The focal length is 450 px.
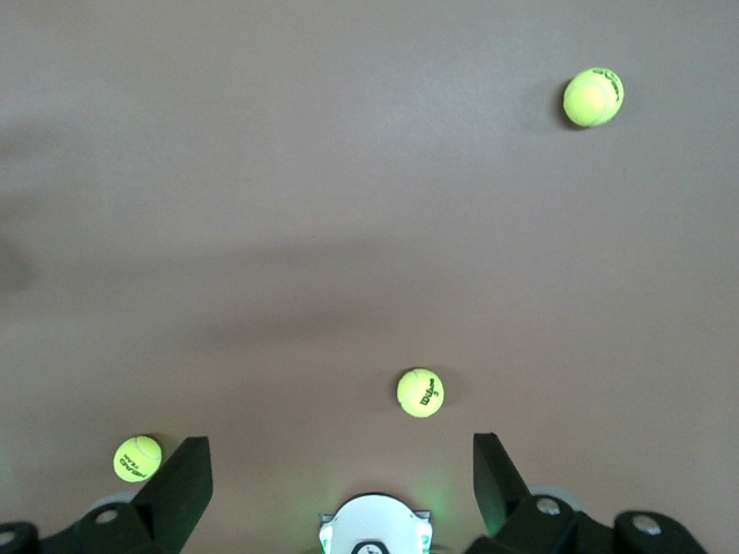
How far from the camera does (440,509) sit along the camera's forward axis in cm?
74.2

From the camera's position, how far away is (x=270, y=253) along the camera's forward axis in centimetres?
64.4

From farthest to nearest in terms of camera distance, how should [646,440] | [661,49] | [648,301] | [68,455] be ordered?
[68,455]
[646,440]
[648,301]
[661,49]

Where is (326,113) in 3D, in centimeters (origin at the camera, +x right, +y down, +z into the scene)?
(-6.1, -22.0, 59.2)

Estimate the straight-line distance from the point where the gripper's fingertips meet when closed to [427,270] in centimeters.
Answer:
49.0

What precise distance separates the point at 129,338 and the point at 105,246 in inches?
5.74

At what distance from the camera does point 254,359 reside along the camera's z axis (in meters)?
0.69

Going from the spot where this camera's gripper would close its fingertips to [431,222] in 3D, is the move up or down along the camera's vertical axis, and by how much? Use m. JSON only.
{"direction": "up", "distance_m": 0.139}

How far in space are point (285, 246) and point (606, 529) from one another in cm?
57.5

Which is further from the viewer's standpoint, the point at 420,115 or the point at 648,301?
the point at 648,301

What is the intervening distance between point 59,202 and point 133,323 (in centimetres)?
20.2

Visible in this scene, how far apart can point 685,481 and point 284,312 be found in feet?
2.27

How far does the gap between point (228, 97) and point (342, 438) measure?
532 mm

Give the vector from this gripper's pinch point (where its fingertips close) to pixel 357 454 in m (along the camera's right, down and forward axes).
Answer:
(-0.013, 0.225, 0.558)

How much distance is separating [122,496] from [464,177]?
0.77 meters

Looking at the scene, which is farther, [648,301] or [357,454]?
[357,454]

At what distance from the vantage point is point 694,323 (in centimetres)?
64.3

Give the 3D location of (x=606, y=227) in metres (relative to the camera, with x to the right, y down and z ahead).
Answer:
(0.324, -0.070, 0.615)

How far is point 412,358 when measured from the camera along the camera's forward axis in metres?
0.68

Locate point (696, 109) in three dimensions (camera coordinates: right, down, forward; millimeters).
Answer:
(419, -220, 572)

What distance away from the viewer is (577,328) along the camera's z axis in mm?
653

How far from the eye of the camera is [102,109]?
1.977 feet

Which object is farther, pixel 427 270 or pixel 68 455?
pixel 68 455

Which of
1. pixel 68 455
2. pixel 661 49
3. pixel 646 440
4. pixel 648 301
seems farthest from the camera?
pixel 68 455

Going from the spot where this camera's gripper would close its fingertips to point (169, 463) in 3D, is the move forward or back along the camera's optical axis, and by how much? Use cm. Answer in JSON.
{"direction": "back", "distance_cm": 3.6}

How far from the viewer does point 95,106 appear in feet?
1.98

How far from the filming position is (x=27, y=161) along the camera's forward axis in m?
0.62
